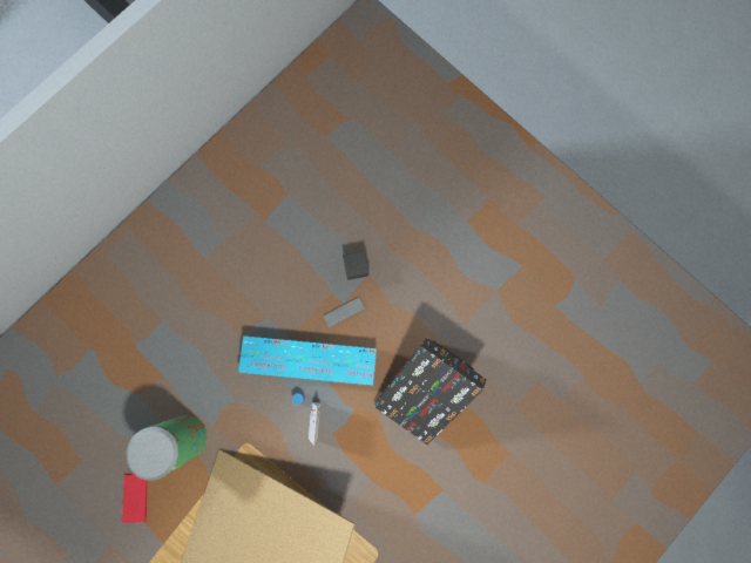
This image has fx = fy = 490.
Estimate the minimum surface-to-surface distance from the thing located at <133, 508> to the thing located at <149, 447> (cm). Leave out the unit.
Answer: 4.2
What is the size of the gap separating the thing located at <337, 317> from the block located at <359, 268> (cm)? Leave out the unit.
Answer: 3.0
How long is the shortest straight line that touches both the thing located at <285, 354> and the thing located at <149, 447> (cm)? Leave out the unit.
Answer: 9.7
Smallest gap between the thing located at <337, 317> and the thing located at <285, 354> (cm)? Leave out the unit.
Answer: 2.6
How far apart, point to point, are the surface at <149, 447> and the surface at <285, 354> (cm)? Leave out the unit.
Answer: 21.3
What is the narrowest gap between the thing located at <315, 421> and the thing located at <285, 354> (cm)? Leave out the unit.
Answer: 3.6
